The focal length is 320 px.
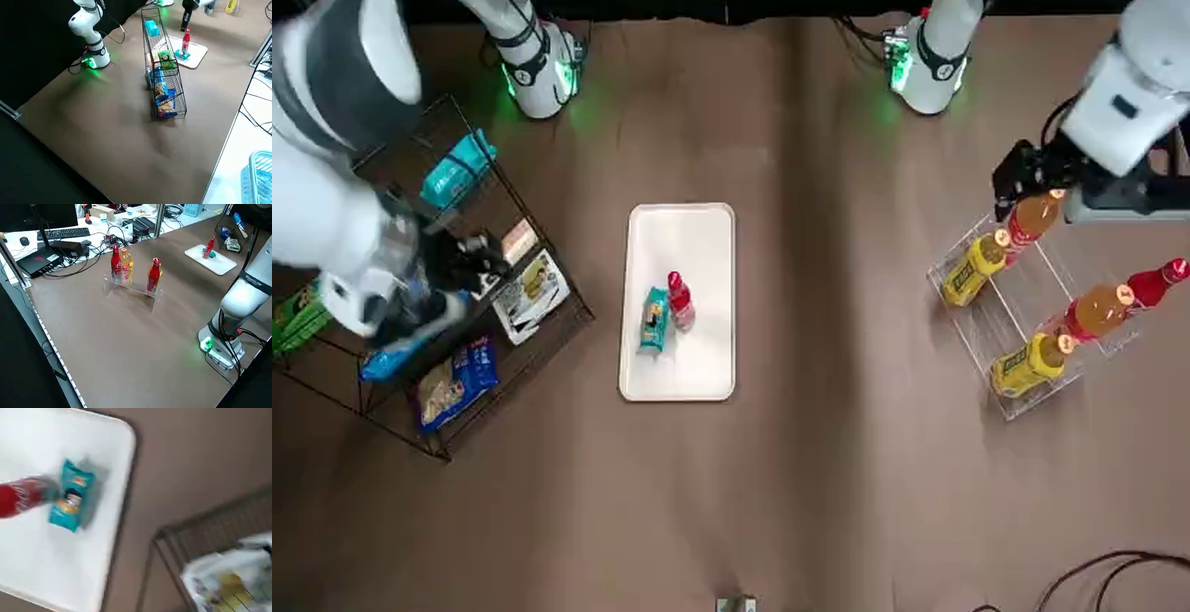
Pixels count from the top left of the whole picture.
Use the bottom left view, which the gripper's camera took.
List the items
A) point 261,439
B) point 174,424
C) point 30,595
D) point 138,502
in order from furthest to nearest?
point 30,595 > point 138,502 > point 174,424 > point 261,439

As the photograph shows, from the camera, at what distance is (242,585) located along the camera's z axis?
45.1cm

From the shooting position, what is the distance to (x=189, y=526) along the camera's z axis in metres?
0.51

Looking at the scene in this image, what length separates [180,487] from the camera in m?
0.51

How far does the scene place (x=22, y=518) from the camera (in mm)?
609

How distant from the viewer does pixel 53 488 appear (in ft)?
1.85

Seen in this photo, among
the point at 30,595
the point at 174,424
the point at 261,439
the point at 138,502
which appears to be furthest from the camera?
the point at 30,595

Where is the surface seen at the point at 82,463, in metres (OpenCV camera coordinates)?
(-0.089, -0.079, 0.549)

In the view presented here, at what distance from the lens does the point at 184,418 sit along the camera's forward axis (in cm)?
48.2

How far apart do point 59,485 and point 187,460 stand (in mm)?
229

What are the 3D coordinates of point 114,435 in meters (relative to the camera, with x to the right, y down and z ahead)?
(-0.033, -0.120, 0.521)

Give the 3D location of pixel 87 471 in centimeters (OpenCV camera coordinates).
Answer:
(-8.2, -6.6, 55.0)

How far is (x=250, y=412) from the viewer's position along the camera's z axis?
452 mm

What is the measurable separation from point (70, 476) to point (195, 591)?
0.888 ft

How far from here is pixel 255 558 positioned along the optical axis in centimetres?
43.3

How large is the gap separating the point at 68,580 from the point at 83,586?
3.1 centimetres

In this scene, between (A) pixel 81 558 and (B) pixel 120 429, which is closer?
(B) pixel 120 429

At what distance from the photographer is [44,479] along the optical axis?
576mm

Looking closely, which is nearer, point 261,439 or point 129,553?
point 261,439

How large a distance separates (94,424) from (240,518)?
0.28 m

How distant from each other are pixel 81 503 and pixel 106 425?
0.14 meters

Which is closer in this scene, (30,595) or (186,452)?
(186,452)

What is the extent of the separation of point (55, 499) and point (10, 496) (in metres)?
0.10
